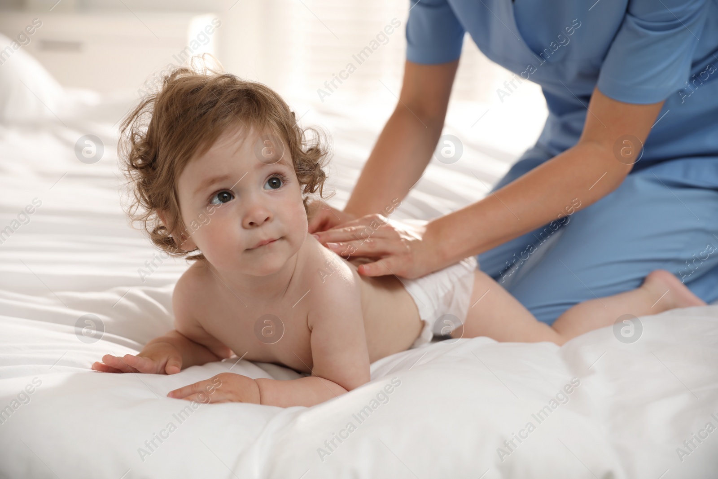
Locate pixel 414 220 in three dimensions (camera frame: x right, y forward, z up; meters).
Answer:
(0.10, 1.04, 0.03)

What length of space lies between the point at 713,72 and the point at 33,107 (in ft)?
5.97

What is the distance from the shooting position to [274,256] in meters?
0.74

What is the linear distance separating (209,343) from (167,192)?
0.87 feet

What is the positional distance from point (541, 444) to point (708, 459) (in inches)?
6.8

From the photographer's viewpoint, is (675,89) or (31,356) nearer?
(31,356)

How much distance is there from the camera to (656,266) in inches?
42.2

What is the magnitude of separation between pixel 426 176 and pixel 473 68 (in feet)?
7.91

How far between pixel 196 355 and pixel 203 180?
311 millimetres

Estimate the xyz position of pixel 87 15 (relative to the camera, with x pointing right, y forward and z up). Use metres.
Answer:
(-1.50, 3.28, 1.23)

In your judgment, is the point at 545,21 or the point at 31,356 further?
the point at 545,21

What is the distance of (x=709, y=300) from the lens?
1082mm

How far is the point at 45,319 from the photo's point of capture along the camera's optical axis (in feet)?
2.92

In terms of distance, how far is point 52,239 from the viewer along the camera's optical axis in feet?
3.77

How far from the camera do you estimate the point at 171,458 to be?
1.83 feet

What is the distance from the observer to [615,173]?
968mm

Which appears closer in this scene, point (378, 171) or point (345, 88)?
point (378, 171)

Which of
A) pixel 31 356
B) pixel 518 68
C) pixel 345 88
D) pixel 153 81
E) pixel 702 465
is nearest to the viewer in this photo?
pixel 702 465

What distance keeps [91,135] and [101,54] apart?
1.80 m

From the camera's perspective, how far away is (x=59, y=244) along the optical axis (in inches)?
44.5

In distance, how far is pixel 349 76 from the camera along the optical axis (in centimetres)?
391

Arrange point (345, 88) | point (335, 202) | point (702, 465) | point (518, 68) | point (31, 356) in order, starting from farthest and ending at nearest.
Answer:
point (345, 88) > point (335, 202) > point (518, 68) > point (31, 356) > point (702, 465)

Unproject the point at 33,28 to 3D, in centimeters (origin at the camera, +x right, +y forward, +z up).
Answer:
(-175, 319, 113)
